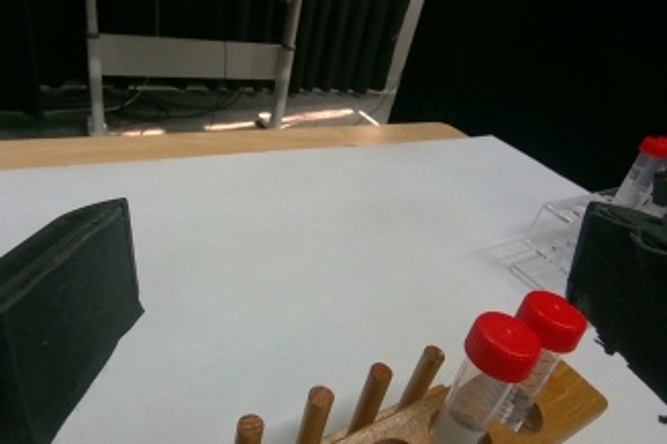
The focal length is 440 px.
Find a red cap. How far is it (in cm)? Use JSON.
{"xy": [502, 347], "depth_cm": 13.3}
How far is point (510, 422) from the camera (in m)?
0.165
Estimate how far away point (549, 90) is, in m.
1.200
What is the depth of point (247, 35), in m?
2.156
